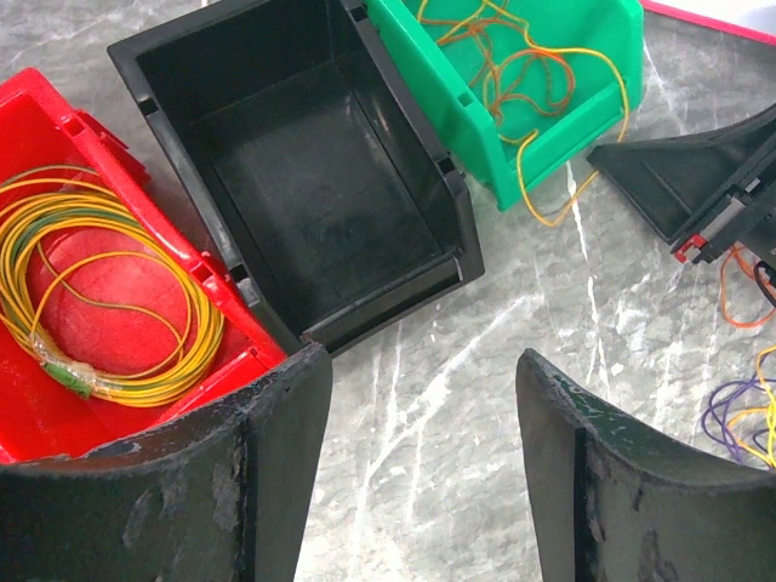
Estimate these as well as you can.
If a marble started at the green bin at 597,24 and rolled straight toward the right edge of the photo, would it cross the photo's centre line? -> no
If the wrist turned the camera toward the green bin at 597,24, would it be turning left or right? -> right
